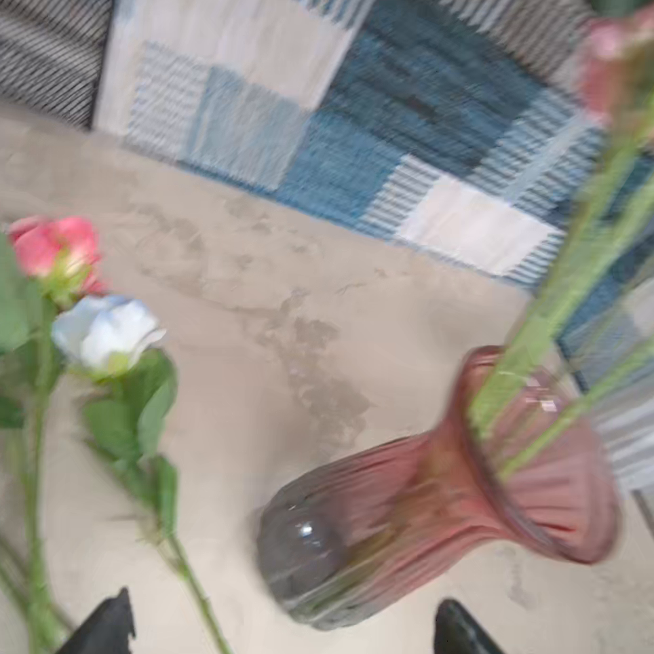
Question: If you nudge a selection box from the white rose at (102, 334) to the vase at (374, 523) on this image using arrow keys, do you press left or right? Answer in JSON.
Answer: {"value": "right"}

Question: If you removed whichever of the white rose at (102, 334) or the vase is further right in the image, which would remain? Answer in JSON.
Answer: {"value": "the white rose"}

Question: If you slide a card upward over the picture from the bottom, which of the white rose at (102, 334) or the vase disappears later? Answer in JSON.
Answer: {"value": "the white rose"}

